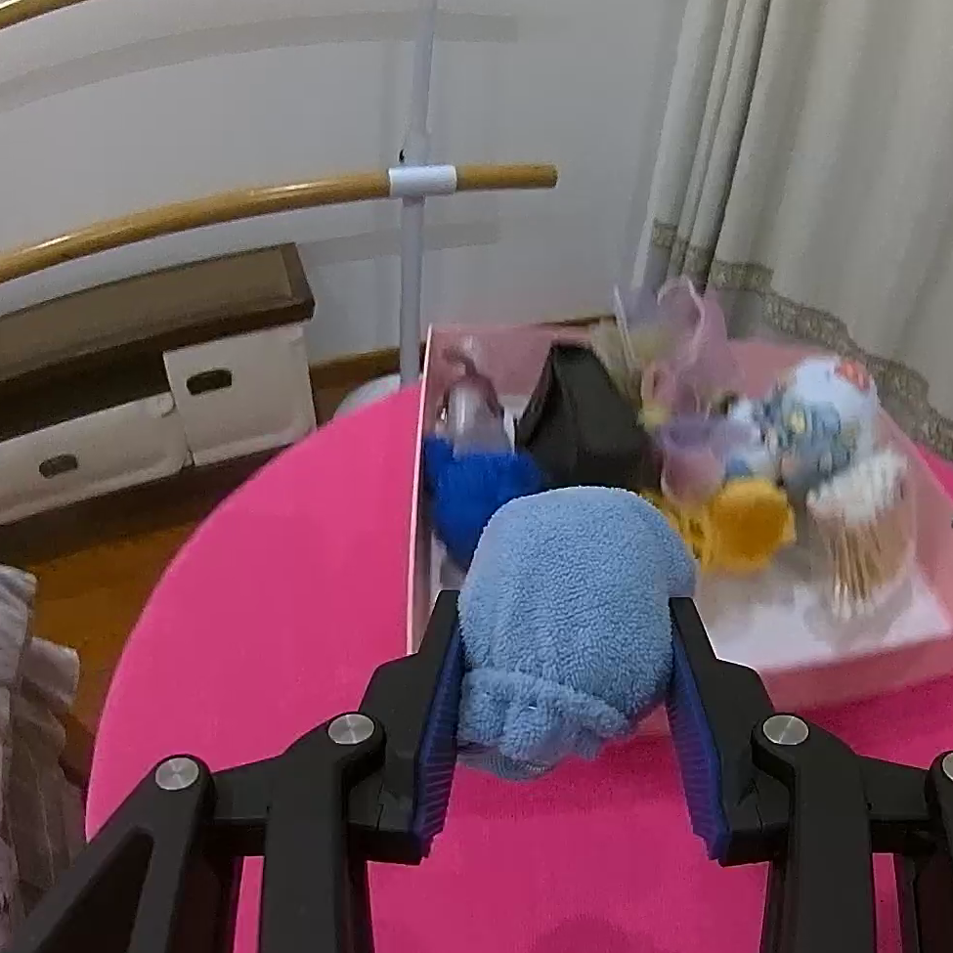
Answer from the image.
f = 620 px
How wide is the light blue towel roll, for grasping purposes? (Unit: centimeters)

3.8

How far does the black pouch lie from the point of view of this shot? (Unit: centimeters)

27.3

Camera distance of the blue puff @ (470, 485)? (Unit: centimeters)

28.5

